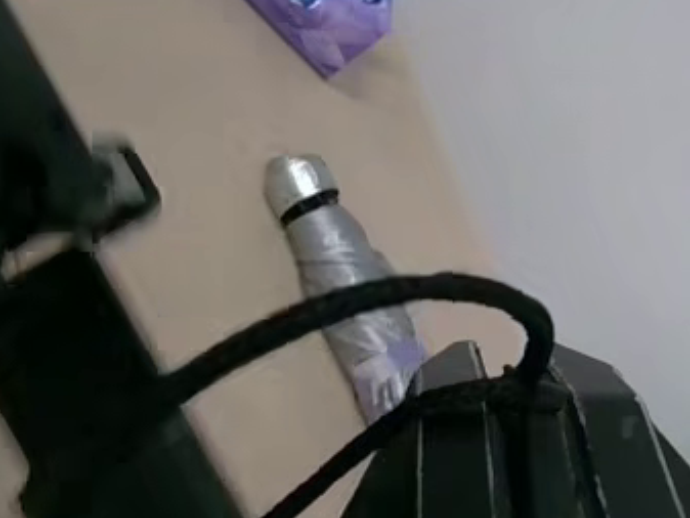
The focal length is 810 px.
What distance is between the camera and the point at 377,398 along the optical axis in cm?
39.4

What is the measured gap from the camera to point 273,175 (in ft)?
1.382

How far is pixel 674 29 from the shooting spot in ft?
2.044

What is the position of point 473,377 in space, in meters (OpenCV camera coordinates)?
(0.014, 0.013, 0.086)

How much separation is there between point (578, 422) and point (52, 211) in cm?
7.3

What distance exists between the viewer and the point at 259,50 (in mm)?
481

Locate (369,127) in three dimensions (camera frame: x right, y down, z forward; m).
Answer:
(0.018, -0.086, 0.537)

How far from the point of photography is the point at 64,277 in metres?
0.130

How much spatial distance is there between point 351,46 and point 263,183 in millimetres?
119

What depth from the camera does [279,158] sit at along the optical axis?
1.383 ft

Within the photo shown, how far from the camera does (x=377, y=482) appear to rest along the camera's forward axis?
0.069 metres

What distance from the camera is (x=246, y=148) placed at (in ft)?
1.425

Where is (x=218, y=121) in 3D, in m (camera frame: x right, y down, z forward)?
(-0.064, -0.070, 0.426)

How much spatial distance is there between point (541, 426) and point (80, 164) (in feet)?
0.239

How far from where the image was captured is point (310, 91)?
0.501m

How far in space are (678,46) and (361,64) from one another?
0.261 metres
